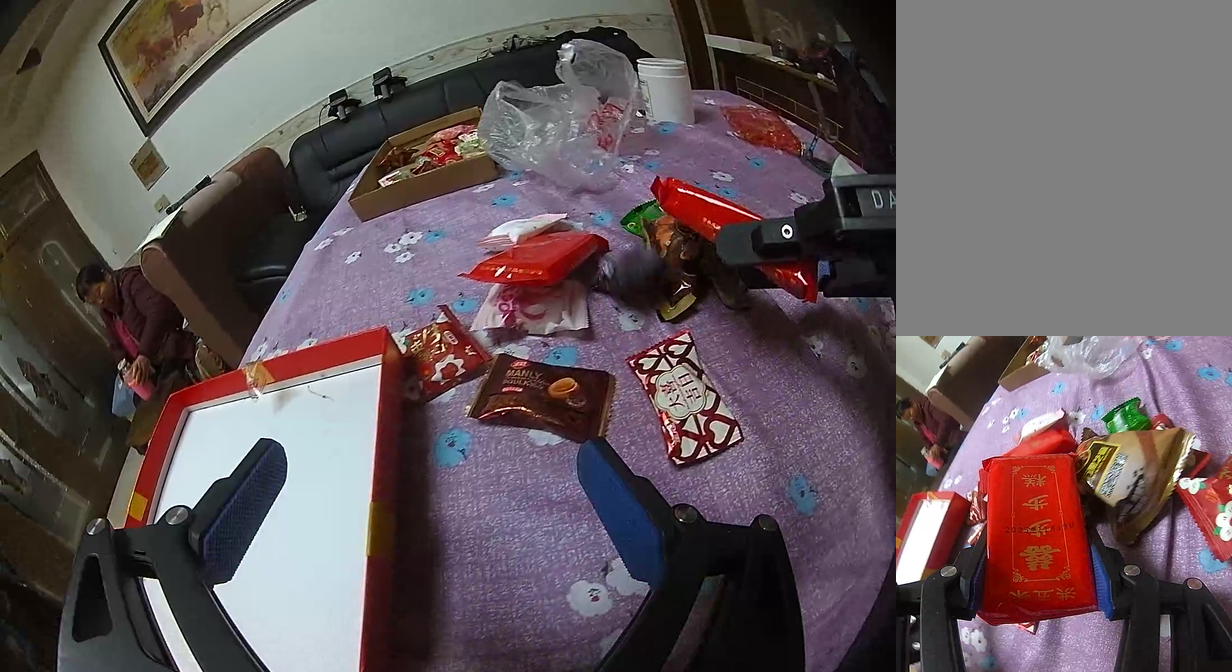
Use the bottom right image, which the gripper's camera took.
width (the flat red packet at column 1036, row 529)	1.8 inches.
depth at the green packet at column 1126, row 416	6.7 inches.
